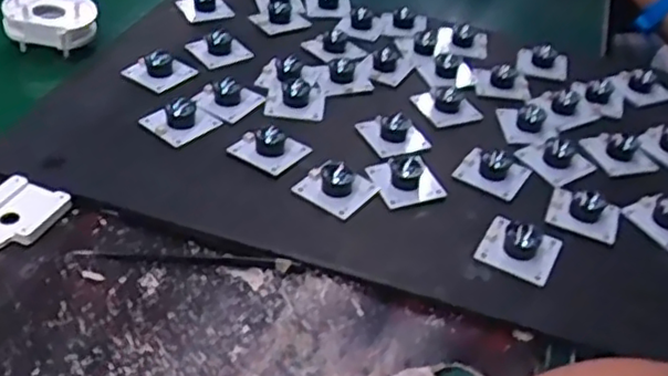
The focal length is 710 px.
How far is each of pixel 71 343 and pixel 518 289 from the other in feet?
0.836

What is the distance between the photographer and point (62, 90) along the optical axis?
1.832ft

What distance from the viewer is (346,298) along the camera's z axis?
411 millimetres

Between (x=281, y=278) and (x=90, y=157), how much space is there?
0.546ft

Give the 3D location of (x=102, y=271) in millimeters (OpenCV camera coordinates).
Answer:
(-134, 48, 413)

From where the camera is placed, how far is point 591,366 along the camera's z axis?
0.321 metres

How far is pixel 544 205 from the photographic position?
1.620ft

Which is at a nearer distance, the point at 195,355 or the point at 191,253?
the point at 195,355

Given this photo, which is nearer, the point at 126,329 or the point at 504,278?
the point at 126,329

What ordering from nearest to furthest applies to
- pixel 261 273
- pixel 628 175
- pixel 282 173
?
pixel 261 273
pixel 282 173
pixel 628 175

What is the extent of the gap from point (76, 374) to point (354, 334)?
0.146 m

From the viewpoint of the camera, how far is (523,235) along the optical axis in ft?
1.440

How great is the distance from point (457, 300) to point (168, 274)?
0.553 feet

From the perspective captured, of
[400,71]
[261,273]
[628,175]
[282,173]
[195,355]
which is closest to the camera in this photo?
[195,355]

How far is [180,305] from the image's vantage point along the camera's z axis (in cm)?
40.0

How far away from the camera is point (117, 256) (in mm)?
424

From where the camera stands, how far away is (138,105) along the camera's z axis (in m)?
0.545

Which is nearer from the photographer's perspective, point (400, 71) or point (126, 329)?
point (126, 329)

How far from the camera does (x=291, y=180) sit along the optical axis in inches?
18.85

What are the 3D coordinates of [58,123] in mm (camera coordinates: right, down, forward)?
(-200, -47, 518)

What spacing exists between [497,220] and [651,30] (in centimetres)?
51.4

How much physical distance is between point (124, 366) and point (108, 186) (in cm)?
14.3

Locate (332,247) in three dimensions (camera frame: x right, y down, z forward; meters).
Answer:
(-0.001, 0.036, 0.435)
